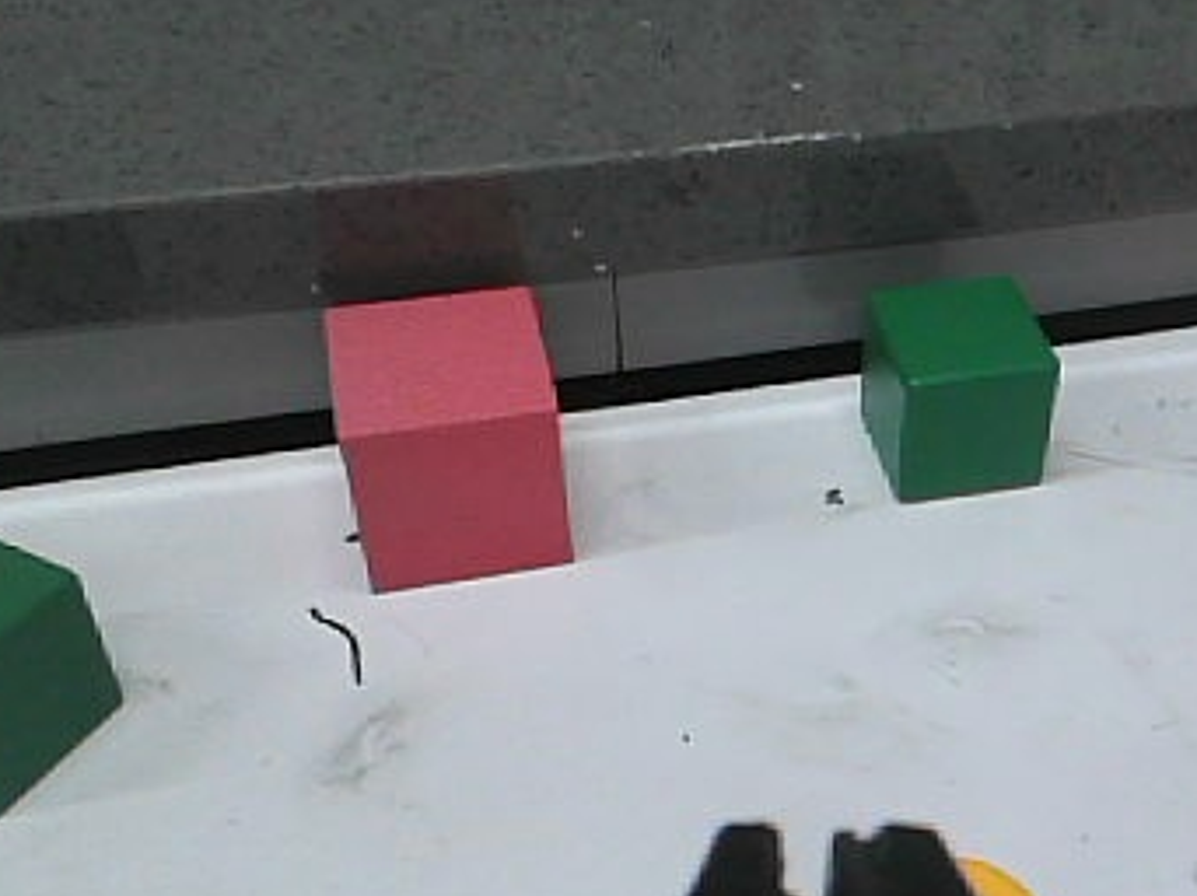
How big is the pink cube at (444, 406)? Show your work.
Physical size: about 8.2 cm
Edge pixels: (429, 299), (469, 576)
Size in pixels = sqrt((469 - 429)^2 + (576 - 299)^2) = 280 px
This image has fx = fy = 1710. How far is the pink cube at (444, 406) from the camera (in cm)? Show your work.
Depth = focal length * physical size / size in pixels = 1710 * 8.2 / 280 = 50.1 cm
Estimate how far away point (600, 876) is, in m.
0.435
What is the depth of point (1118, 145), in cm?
54.3
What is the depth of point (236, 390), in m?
0.535
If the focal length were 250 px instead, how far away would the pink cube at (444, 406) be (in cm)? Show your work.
Depth = focal length * physical size / size in pixels = 250 * 8.2 / 280 = 7.3 cm
